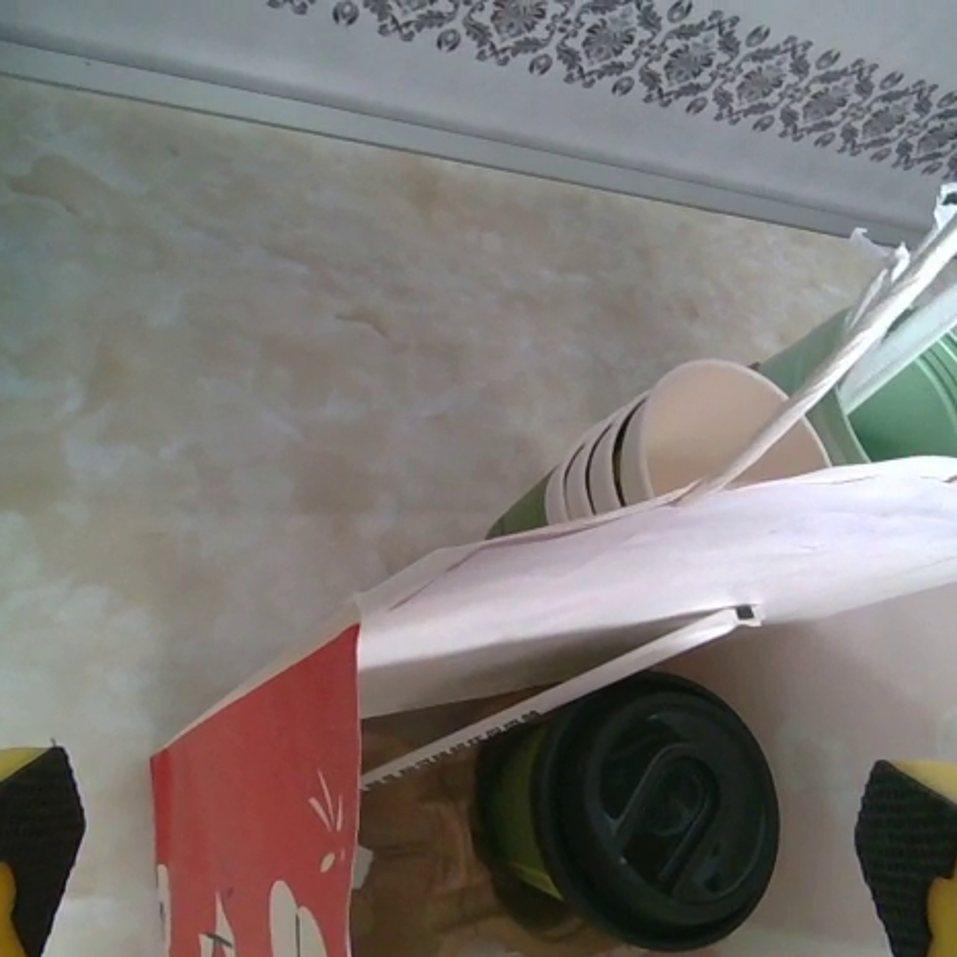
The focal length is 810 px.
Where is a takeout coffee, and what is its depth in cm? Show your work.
Location: (652, 812)
Endpoints: (581, 701), (689, 947)
Size in the image = √((689 − 581)² + (947 − 701)²) = 269 px
Real size ≈ 8.1 cm
Depth = focal length × real size / size in the image = 810 × 8.1 / 269 = 24.4 cm
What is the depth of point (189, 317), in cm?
38.0
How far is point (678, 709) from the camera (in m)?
0.274
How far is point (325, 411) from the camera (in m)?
0.394
